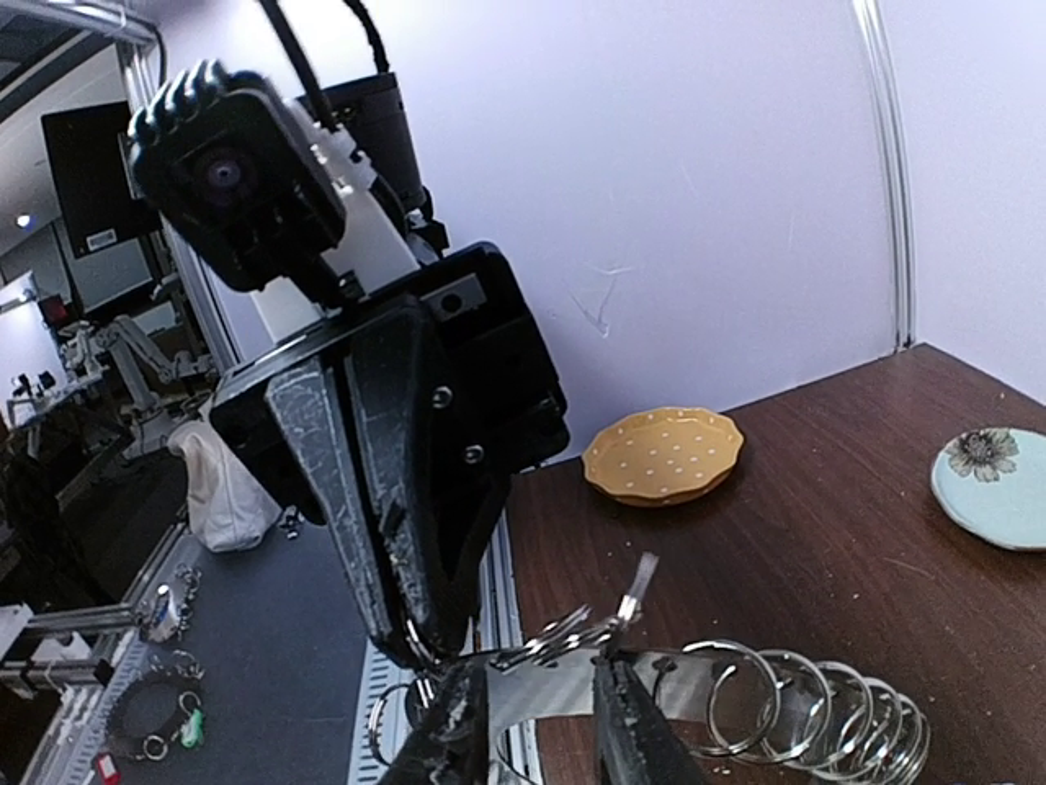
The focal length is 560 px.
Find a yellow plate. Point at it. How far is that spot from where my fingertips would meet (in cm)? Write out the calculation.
Where the fingertips would meet: pixel (539, 686), depth ≈ 9.2 cm
Yellow plate: pixel (662, 457), depth ≈ 65.6 cm
Ahead = object depth − fingertip depth = 65.6 − 9.2 = 56.4 cm
Right of the fingertips ≈ 15.8 cm
Down from the fingertips ≈ 2.8 cm
Distance = √(ahead² + right² + down²) = √(56.4² + 15.8² + 2.8²) = 58.6 cm
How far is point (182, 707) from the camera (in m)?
0.429
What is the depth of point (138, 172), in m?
0.089
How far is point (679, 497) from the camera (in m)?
0.571
